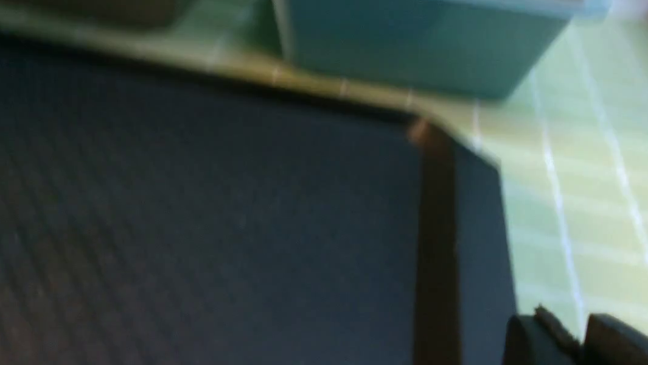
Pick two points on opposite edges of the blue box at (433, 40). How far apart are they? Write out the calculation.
Real size ≈ 17.7 cm
Edge pixels: (281, 40), (553, 40)
Size in pixels = 553 − 281 = 272 px
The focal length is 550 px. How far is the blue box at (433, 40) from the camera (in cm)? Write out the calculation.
Distance from the camera = focal length × real size ÷ size in pixels = 550 × 17.7 ÷ 272 = 35.8 cm
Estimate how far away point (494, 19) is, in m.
0.336
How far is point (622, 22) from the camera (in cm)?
58.1
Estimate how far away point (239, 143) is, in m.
0.339
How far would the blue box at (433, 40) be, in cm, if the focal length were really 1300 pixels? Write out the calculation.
Distance from the camera = focal length × real size ÷ size in pixels = 1300 × 17.7 ÷ 272 = 84.6 cm
